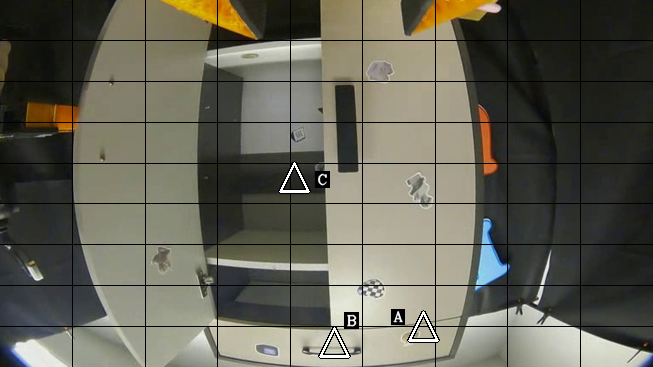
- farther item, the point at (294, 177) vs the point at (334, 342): The point at (294, 177).
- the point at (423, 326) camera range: 17 inches.
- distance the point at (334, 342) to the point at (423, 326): 7 inches.
